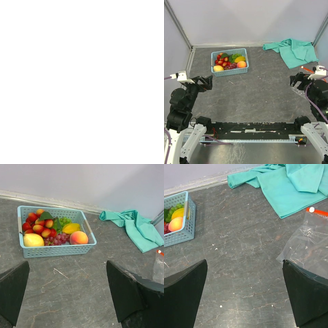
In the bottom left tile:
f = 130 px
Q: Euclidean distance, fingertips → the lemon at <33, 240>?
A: I'd put it at 34.3 centimeters.
